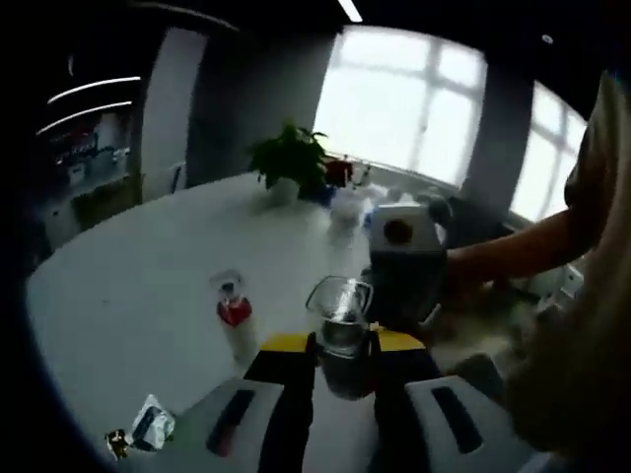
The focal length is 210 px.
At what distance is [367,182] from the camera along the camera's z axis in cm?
154.2

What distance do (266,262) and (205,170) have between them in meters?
3.044

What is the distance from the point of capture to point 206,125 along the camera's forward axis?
7.581 feet

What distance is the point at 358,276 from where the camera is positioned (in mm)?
556

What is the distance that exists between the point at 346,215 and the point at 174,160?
2.675m

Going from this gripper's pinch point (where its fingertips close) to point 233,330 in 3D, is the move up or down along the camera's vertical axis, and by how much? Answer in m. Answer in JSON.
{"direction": "down", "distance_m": 0.057}

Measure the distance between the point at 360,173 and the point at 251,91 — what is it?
2.038 metres

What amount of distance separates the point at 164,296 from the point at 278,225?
0.475 metres

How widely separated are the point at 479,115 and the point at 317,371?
2429 millimetres

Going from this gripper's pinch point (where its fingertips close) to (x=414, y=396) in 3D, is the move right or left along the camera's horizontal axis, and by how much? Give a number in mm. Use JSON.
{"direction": "right", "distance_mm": 29}

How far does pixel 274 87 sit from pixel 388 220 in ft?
9.073

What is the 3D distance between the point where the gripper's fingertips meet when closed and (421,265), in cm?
11.0

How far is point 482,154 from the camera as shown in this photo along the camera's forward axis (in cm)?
157.4

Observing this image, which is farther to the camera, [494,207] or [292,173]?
[494,207]

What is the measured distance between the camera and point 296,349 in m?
0.090

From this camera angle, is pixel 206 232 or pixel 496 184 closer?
pixel 206 232

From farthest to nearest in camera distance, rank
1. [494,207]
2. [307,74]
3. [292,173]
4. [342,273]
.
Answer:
1. [307,74]
2. [494,207]
3. [292,173]
4. [342,273]

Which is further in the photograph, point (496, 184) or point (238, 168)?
point (238, 168)

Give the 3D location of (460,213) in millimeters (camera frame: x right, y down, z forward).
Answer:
(1126, -260, 1623)

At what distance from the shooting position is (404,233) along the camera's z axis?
0.185 m

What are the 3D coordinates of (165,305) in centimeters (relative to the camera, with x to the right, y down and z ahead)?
(-36.2, 13.5, 31.7)

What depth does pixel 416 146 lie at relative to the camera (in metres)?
1.882

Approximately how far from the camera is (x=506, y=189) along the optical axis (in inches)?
62.26

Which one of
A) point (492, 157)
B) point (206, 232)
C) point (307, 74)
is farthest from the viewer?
point (307, 74)

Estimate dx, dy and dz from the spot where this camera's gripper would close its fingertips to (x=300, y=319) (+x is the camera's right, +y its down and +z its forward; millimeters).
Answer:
(-68, 103, 267)

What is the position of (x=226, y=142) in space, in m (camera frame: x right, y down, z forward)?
(-1.549, -1.415, 2.414)

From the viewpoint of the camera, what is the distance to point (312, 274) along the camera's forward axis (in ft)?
1.735
